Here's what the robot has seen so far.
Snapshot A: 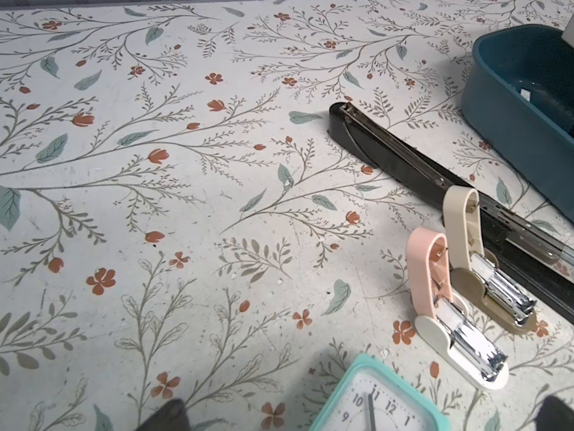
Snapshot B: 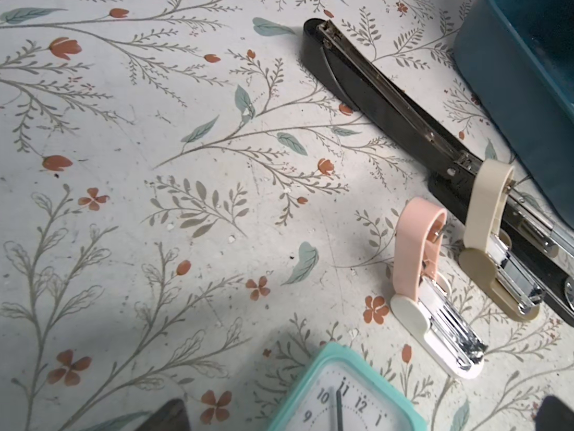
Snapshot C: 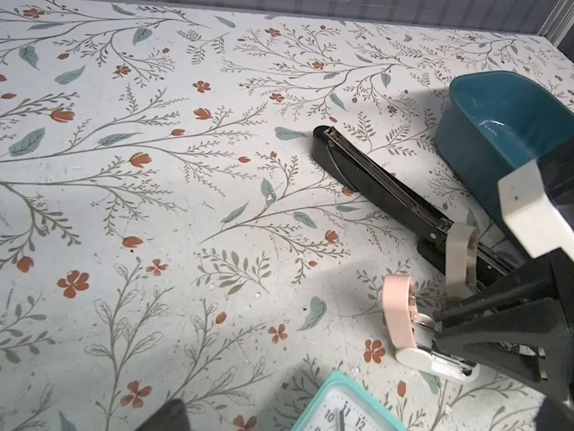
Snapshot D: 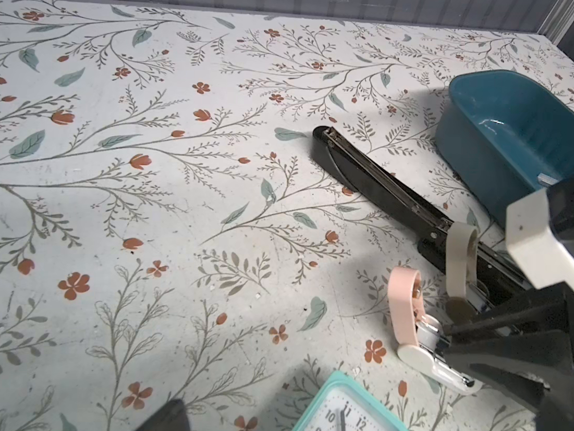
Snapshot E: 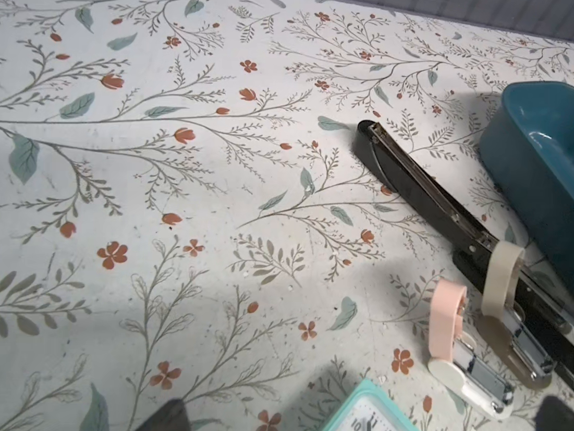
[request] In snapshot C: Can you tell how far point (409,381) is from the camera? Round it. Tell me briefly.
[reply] Along the camera's viewing axis, point (409,381) is 23 centimetres out.
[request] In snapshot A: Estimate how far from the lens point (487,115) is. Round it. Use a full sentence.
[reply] The estimated depth of point (487,115) from the camera is 31 centimetres.
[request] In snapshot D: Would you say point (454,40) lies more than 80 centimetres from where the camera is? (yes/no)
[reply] no
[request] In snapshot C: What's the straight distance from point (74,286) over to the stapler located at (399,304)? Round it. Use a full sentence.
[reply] The real-world distance between point (74,286) and the stapler located at (399,304) is approximately 20 centimetres.
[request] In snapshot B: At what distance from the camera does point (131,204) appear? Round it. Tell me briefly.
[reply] Measured from the camera, point (131,204) is 21 centimetres away.
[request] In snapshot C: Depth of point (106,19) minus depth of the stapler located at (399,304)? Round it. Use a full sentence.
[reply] Point (106,19) is more remote from the camera than the stapler located at (399,304) by 22 centimetres.
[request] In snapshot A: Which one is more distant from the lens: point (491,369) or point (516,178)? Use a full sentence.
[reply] Comparing point (491,369) with point (516,178), the object at greater depth is point (516,178).
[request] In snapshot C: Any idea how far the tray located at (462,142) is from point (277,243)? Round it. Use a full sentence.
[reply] As the crow flies, the tray located at (462,142) to point (277,243) is 21 centimetres.
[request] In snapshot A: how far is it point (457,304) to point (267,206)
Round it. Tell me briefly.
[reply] The distance separating point (457,304) and point (267,206) is roughly 16 centimetres.
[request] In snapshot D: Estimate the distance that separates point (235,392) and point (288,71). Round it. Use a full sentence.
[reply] The direct distance between point (235,392) and point (288,71) works out to 33 centimetres.
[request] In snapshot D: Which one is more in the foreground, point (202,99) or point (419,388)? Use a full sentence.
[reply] Of point (419,388) and point (202,99), the one nearer the lens is point (419,388).
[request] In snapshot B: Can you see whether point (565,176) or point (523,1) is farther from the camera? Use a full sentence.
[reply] Of point (565,176) and point (523,1), the one with the larger depth is point (523,1).
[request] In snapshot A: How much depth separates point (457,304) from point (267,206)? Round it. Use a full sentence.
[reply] Measured from the camera, point (267,206) sits behind point (457,304) by 6 centimetres.
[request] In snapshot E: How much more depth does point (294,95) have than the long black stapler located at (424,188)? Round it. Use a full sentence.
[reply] Compared with the long black stapler located at (424,188), point (294,95) is farther from the lens by 7 centimetres.
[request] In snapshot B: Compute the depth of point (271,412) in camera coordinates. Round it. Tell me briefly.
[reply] The photo places point (271,412) at a depth of 17 centimetres.
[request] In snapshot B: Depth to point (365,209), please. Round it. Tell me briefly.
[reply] Measured from the camera, point (365,209) is 23 centimetres away.
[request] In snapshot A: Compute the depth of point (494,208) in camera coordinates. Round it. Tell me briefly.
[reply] The camera sees point (494,208) at a depth of 25 centimetres.
